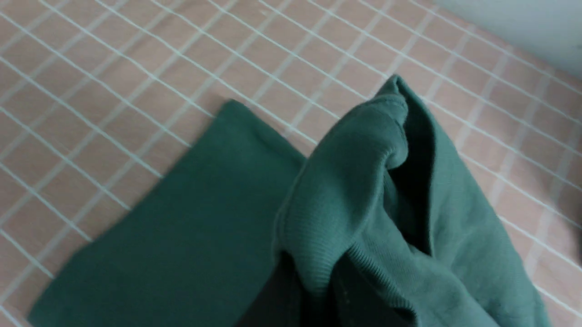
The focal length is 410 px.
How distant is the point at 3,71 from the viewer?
1.406ft

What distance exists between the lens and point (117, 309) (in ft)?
1.014

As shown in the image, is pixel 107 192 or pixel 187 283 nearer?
pixel 187 283

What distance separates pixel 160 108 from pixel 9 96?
153mm

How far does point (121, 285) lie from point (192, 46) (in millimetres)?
263

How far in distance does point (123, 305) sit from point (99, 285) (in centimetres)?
2.9

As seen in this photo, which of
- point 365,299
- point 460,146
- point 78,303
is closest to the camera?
point 365,299

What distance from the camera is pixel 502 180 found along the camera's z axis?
39.1 cm

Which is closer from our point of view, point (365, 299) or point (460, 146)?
point (365, 299)

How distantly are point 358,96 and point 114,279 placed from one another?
285mm

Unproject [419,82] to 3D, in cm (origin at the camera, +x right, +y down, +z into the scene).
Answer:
(12.8, -9.5, 44.4)

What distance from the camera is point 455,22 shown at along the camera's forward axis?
1.599 ft

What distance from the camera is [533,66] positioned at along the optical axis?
18.11 inches

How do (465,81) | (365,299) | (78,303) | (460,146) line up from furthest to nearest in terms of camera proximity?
(465,81) > (460,146) > (78,303) > (365,299)

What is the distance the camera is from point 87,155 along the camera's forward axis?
15.30 inches

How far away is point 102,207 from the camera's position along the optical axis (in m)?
0.366

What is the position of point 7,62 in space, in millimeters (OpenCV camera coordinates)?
(-308, -115, 434)

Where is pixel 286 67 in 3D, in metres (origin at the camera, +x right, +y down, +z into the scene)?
(-0.015, -0.112, 0.446)

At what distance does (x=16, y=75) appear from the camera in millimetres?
427

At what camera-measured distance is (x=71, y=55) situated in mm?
442

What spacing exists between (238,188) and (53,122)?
0.200 meters

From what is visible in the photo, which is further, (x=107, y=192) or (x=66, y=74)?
(x=66, y=74)

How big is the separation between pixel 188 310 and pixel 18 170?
0.215 meters
